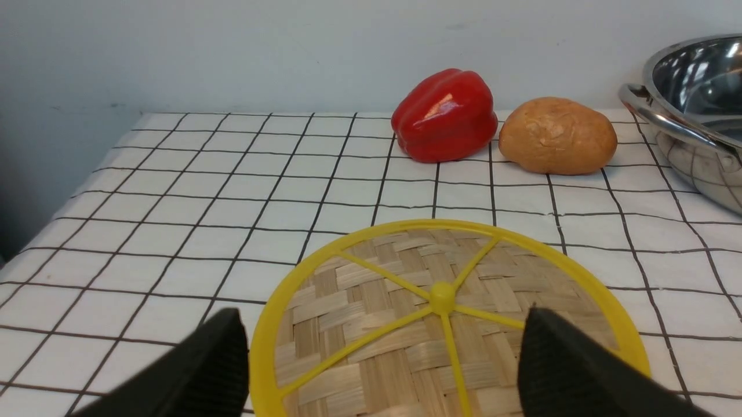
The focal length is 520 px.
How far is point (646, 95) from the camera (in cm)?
40.9
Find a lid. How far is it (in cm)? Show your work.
Pixel: (406, 272)
Edge pixels: (259, 318), (630, 318)
Apparent size = 630 − 259 = 371 px
Real size ≈ 21.5 cm
Distance = focal length × real size / apparent size = 520 × 21.5 / 371 = 30.1 cm
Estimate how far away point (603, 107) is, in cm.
55.3
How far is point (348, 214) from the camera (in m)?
0.414
